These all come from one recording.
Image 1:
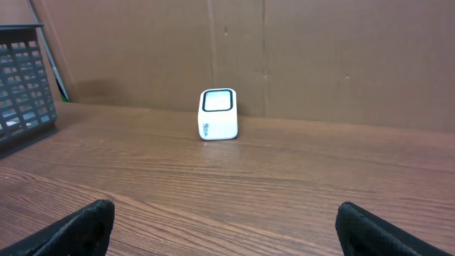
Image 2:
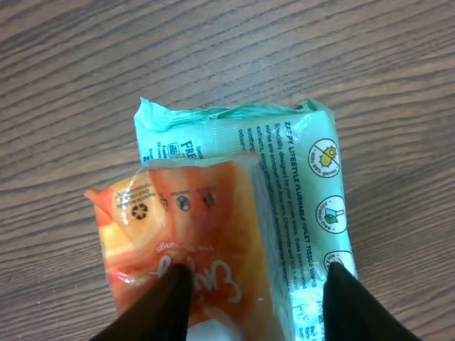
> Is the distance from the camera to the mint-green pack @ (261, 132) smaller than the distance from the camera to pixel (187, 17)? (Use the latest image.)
yes
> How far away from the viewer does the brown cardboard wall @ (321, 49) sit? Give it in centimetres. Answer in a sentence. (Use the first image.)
The photo places the brown cardboard wall @ (321, 49) at a depth of 52.8 centimeters.
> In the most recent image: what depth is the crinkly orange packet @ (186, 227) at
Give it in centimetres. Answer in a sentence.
The camera sees the crinkly orange packet @ (186, 227) at a depth of 8.5 centimeters.
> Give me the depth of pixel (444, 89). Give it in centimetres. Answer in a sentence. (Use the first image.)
The z-distance from the camera to pixel (444, 89) is 47.6 centimeters.
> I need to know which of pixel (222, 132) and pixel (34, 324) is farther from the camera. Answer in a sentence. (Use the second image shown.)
Comparing how far pixel (222, 132) and pixel (34, 324) are from the camera, the farther is pixel (34, 324).
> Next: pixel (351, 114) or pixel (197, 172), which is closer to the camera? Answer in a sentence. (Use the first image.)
Of pixel (351, 114) and pixel (197, 172), the shallower in depth is pixel (197, 172).
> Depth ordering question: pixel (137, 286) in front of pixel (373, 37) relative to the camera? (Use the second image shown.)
yes
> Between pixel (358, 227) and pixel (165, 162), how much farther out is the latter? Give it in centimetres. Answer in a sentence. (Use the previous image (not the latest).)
Pixel (165, 162) is more remote from the camera than pixel (358, 227) by 39.3 centimeters.
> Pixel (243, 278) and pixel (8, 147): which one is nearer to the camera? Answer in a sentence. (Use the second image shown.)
Of pixel (243, 278) and pixel (8, 147), the shallower in depth is pixel (243, 278).
